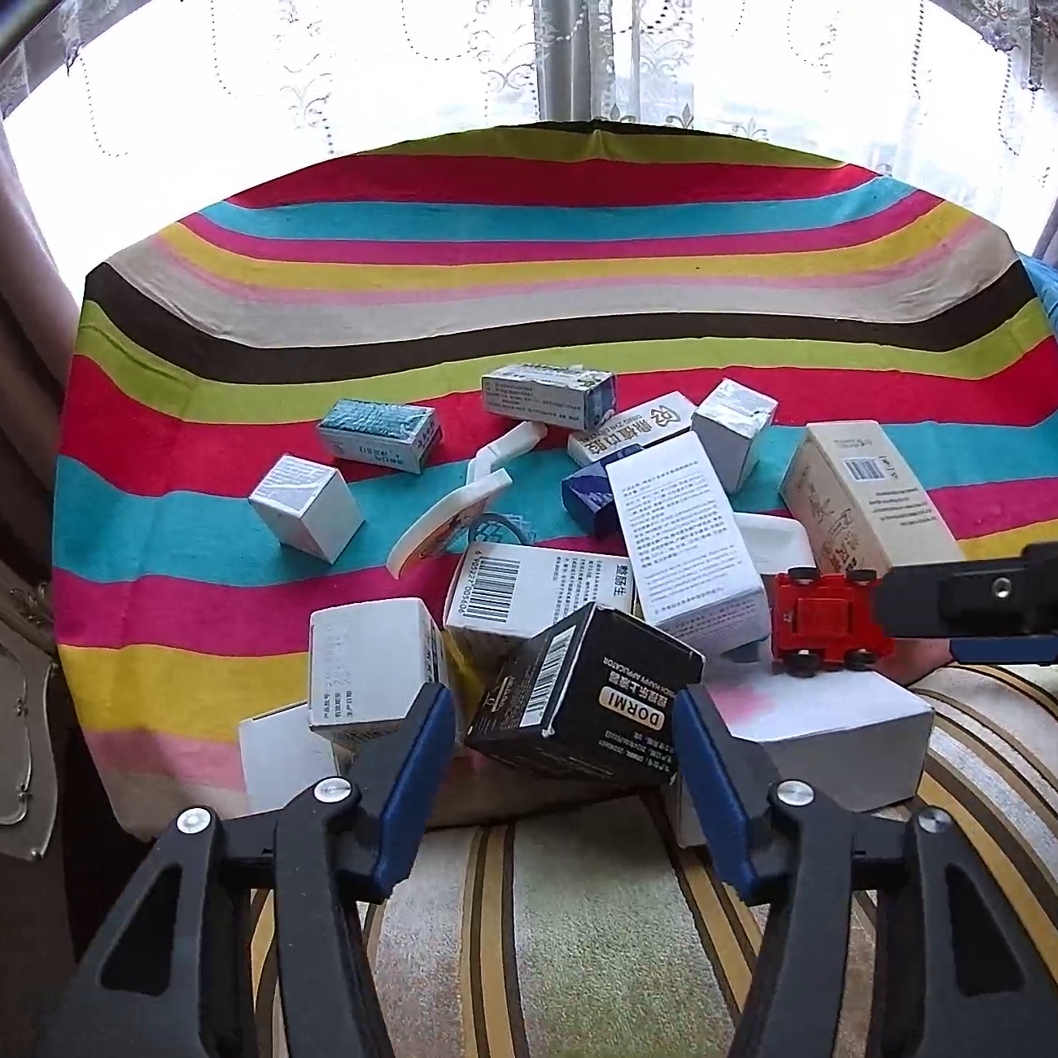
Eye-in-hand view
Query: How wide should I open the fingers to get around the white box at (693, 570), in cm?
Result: 3.9
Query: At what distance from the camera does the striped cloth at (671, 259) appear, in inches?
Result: 17.4
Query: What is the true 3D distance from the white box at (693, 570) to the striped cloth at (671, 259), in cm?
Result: 42.9
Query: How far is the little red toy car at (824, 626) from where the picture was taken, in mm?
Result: 167
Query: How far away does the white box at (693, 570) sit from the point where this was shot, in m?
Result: 0.162
